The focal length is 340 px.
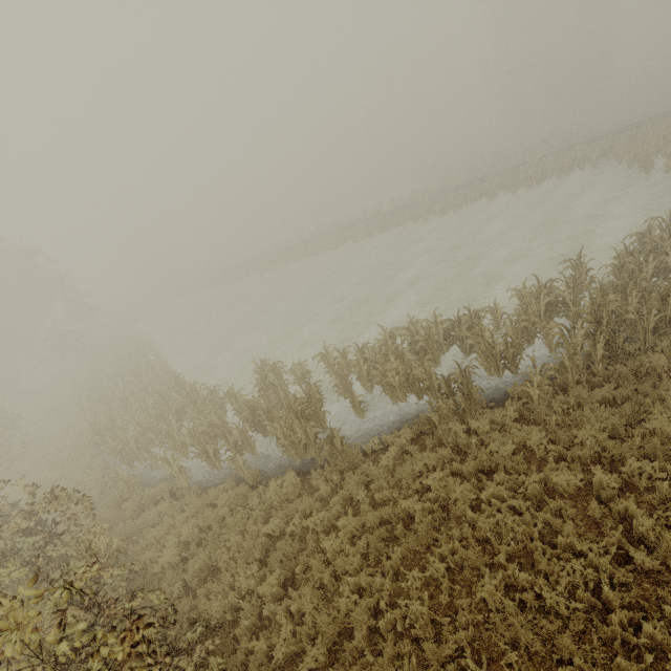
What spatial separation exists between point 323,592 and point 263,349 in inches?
601

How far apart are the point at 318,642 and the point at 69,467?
14.9 meters

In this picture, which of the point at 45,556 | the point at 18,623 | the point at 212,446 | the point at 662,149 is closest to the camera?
the point at 18,623

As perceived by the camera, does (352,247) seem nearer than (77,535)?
No

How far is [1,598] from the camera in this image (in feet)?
8.11

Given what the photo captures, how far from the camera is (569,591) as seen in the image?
546cm

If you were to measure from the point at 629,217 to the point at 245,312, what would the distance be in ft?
85.8

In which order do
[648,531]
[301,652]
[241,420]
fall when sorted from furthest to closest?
1. [241,420]
2. [301,652]
3. [648,531]

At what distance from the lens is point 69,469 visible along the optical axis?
47.6 feet

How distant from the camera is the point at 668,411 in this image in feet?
23.3

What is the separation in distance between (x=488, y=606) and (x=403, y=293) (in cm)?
1596

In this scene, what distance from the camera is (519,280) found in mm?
15883

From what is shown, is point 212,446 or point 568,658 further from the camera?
point 212,446

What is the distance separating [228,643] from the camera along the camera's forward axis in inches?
256

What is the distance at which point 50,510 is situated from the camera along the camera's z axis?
23.3ft

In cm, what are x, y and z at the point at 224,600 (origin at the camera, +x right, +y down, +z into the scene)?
(-237, 568, 720)

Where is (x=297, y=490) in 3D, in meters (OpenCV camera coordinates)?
(-1.05, 4.24, 9.20)

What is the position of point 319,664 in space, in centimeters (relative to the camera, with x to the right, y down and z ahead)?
(-28, 564, 576)

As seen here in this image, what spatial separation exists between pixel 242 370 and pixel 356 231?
22.5 meters

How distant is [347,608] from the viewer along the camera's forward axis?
634 cm

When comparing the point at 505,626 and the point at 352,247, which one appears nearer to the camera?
the point at 505,626
